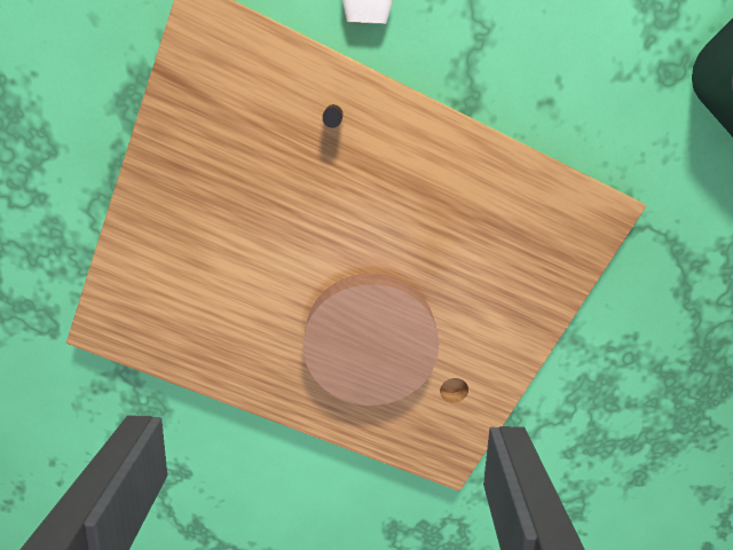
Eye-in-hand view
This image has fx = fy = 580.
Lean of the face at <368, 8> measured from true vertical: 83°
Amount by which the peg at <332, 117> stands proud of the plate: 1 cm
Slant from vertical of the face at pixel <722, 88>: 0°
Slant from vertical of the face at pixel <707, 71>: 0°
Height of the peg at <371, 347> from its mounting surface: 1 cm
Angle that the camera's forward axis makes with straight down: 21°
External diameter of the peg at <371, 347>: 5 cm
